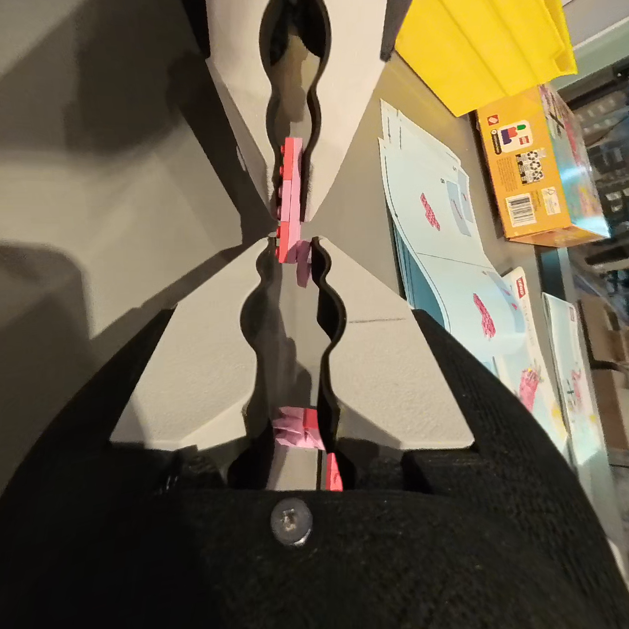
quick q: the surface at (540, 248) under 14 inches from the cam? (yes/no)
no
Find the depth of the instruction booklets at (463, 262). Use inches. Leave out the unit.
11.2
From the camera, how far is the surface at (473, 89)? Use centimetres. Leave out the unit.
32.8
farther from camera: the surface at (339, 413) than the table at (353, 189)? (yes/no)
no
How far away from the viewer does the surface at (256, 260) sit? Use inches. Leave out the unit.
4.5
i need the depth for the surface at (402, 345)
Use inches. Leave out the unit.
3.4
